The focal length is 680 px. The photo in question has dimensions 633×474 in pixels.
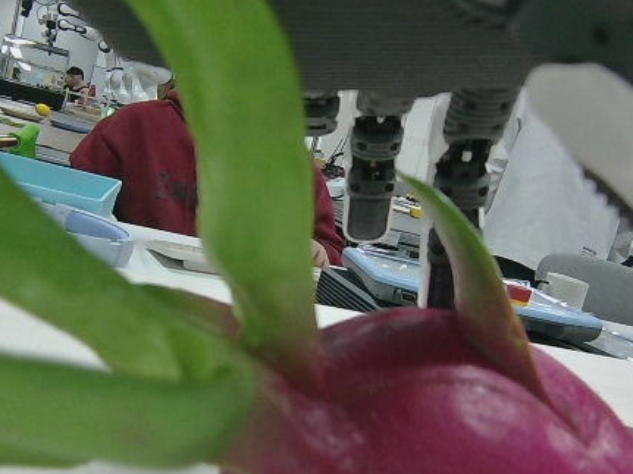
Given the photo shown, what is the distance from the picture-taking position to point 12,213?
0.094 meters

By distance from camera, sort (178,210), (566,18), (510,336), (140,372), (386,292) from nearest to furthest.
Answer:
(566,18) → (140,372) → (510,336) → (386,292) → (178,210)

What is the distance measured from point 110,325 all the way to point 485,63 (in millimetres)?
71

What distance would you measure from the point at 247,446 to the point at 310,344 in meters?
0.024

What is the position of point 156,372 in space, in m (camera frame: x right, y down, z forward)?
(-0.026, 0.022, 0.110)

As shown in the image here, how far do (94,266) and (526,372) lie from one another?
0.310ft

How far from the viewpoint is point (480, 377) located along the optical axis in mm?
144

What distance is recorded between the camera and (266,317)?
0.124 meters

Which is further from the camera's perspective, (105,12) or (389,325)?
(389,325)

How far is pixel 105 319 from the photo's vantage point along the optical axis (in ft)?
0.343

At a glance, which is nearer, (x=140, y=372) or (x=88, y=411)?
(x=88, y=411)

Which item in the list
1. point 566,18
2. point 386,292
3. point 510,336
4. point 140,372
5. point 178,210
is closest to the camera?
point 566,18

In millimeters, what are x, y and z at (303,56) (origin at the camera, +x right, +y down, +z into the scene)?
(-2, -28, 106)

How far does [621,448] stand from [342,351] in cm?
6.6

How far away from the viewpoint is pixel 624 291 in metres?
1.699

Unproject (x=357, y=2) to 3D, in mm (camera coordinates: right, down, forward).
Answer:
(6, -32, 92)

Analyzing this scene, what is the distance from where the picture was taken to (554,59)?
0.287ft

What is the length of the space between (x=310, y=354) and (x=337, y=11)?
0.214 ft

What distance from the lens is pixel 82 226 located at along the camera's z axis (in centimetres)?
69.3

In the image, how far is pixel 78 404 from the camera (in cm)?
8.9

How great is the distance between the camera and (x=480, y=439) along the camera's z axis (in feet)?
0.436

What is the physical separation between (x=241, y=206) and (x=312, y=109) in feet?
0.243
